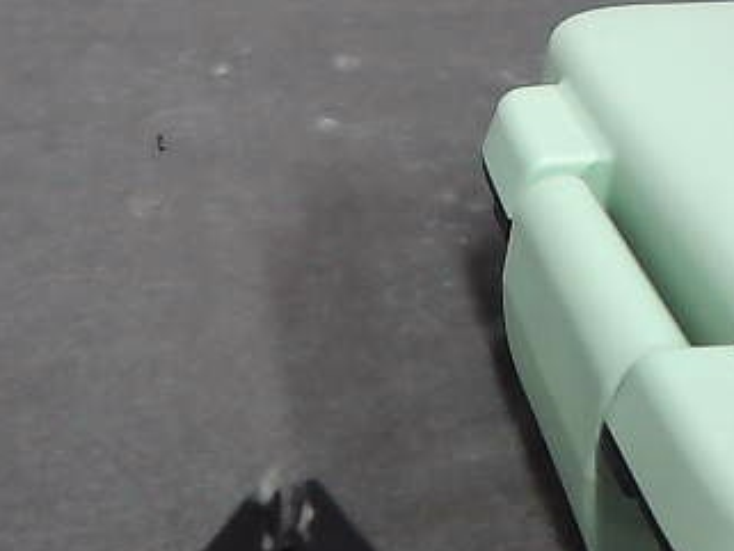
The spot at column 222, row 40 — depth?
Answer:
roughly 0.555 m
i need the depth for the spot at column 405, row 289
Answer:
roughly 0.363 m
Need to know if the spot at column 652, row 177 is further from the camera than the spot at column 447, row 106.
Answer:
nope
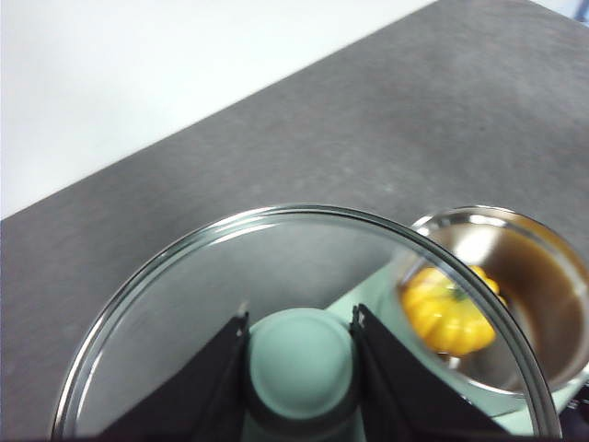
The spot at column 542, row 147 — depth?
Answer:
roughly 0.601 m
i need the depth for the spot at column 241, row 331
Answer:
roughly 0.106 m
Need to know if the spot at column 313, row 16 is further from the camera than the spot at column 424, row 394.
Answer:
yep
